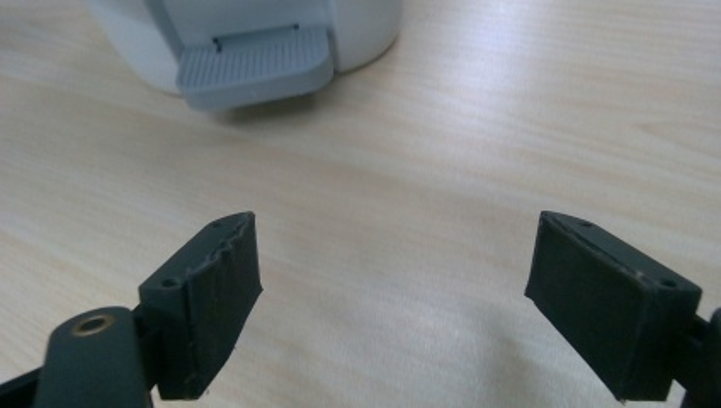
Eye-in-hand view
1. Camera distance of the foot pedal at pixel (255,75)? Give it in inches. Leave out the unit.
6.2
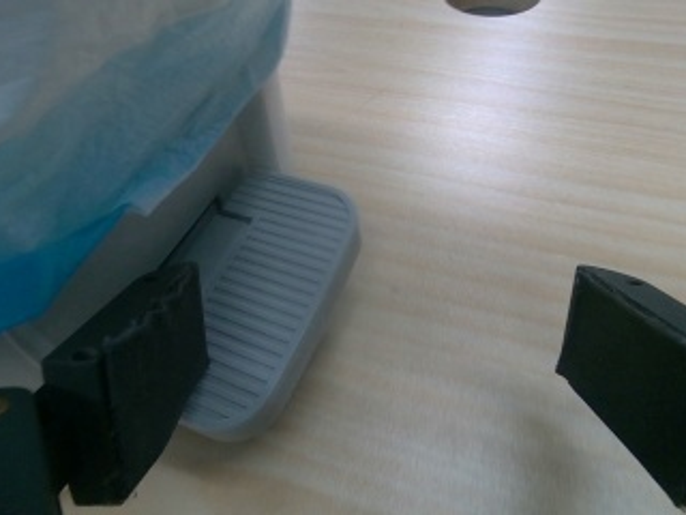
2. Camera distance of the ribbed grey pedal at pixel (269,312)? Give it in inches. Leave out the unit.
4.1
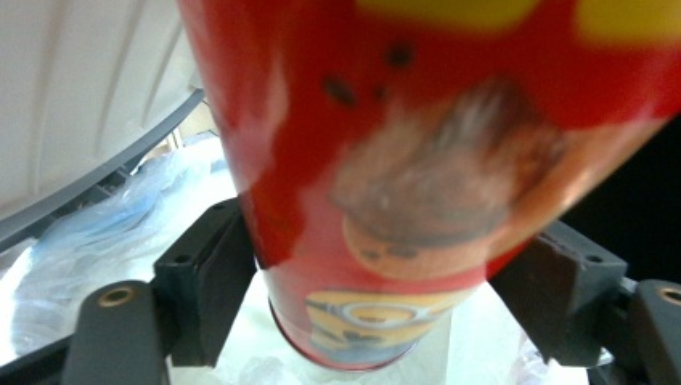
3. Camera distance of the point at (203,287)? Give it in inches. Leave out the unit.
2.7
